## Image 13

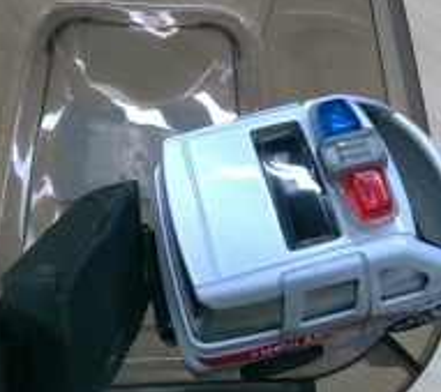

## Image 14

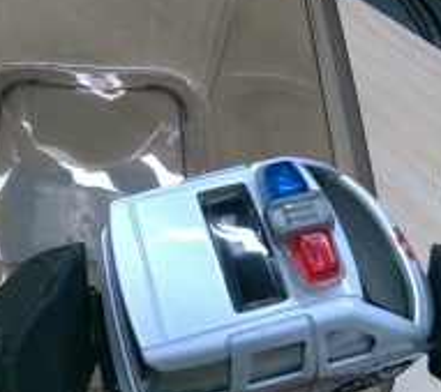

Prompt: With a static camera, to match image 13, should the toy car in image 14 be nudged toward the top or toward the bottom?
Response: Toward the top

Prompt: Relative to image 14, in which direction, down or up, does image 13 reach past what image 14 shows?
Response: Down

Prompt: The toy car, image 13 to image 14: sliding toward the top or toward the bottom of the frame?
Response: Toward the bottom

